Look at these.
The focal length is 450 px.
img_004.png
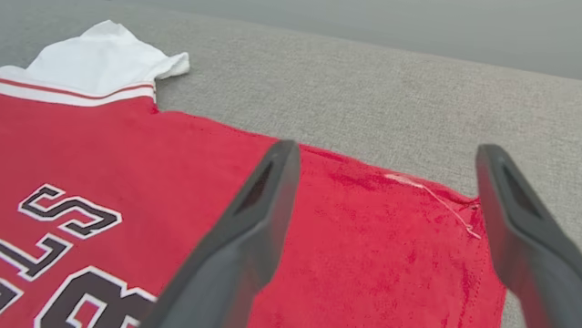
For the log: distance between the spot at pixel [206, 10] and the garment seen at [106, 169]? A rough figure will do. The distance is about 56 cm.
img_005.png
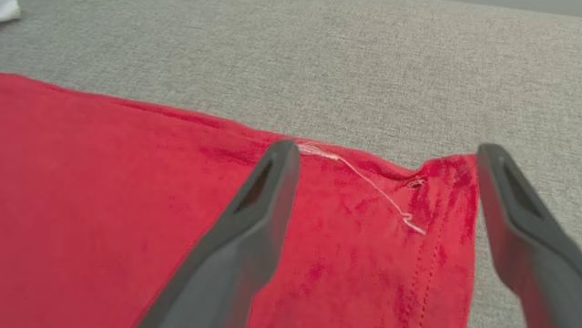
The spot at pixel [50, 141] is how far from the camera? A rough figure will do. Around 22 cm.
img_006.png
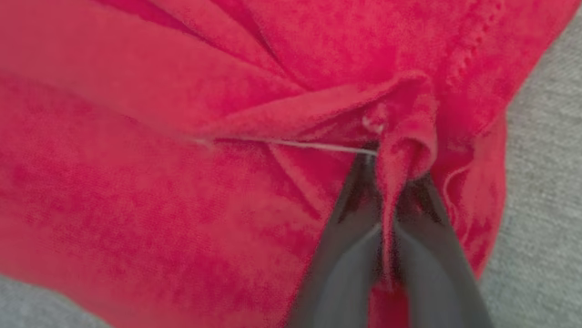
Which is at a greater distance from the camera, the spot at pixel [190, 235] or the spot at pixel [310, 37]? I'd go with the spot at pixel [190, 235].
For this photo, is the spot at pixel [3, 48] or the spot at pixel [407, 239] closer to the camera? The spot at pixel [407, 239] sits closer.
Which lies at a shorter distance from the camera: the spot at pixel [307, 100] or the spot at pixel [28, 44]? The spot at pixel [307, 100], it seems.
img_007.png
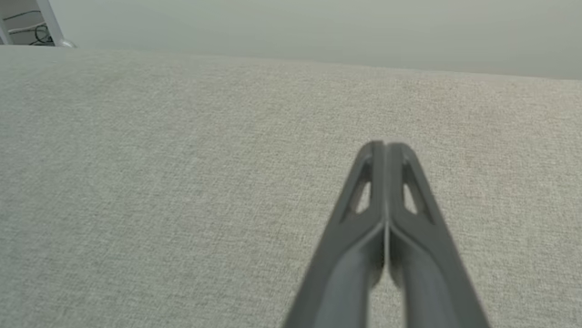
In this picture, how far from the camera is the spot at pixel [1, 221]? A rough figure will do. 33 cm, roughly.
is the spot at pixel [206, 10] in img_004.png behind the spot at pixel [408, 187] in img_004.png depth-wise yes
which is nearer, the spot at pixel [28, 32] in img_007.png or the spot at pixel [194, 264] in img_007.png the spot at pixel [194, 264] in img_007.png
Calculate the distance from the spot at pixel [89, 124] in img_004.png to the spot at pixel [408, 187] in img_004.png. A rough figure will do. It's about 25 cm.
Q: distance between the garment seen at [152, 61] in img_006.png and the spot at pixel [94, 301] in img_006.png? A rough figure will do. Just about 7 cm.
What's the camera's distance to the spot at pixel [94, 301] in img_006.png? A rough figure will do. Looks like 13 cm.
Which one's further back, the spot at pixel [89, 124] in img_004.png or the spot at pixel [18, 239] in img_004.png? The spot at pixel [89, 124] in img_004.png is deeper.
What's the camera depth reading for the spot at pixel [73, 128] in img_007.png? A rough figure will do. I'd estimate 40 cm.
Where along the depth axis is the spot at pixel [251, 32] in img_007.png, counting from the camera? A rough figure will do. That's 76 cm.
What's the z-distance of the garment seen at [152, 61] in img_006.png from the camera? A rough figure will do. I'd say 12 cm.
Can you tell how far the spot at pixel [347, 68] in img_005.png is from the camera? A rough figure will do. Looks like 25 cm.
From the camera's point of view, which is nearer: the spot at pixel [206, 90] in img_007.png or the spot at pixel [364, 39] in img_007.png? The spot at pixel [206, 90] in img_007.png is closer.
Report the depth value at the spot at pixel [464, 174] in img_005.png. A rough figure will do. Close to 18 cm.
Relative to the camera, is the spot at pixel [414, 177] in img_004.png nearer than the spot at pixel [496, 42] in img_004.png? yes
